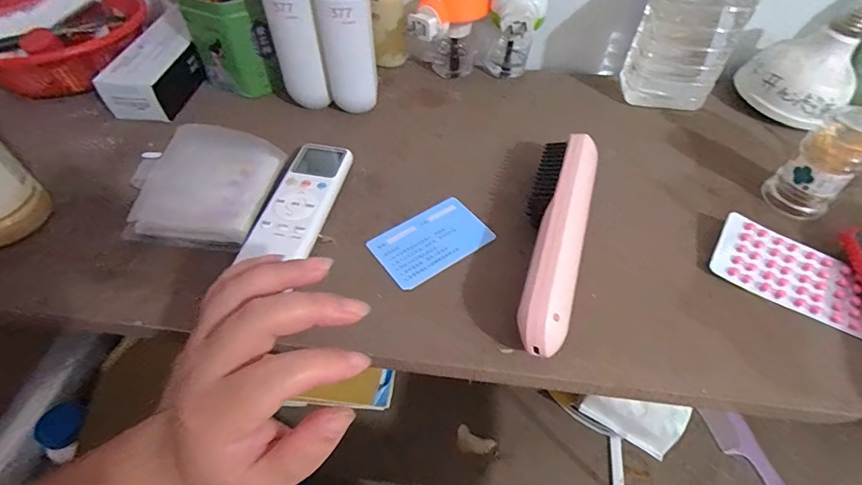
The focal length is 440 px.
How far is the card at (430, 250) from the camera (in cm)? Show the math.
Opposite edges: (385, 270), (475, 215)
Real size across the line of sight ≈ 8.0 cm
Size in the image = √((475 - 385)² + (270 - 215)²) = 105 px
Depth = focal length · real size / size in the image = 440 · 8.0 / 105 = 33.5 cm
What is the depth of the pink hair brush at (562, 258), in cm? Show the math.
Opposite edges: (573, 134), (533, 356)
Real size across the line of sight ≈ 15.8 cm
Size in the image = √((573 - 533)² + (356 - 134)²) = 226 px
Depth = focal length · real size / size in the image = 440 · 15.8 / 226 = 30.8 cm
